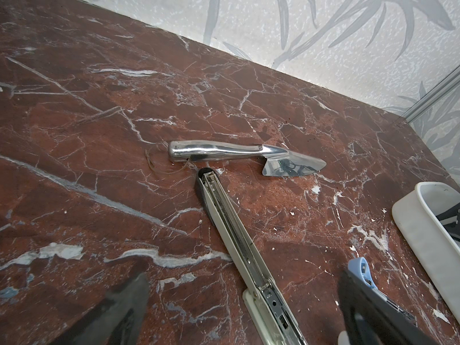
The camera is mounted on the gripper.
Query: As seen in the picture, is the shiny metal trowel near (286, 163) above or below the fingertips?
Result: Above
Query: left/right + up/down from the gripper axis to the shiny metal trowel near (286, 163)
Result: Right: 0.08 m and down: 0.05 m
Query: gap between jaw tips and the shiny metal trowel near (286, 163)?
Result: About 0.25 m
